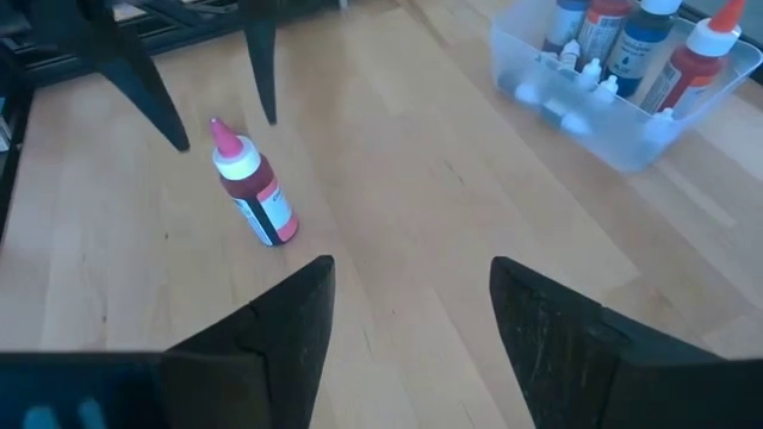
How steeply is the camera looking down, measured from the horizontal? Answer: Around 56 degrees.
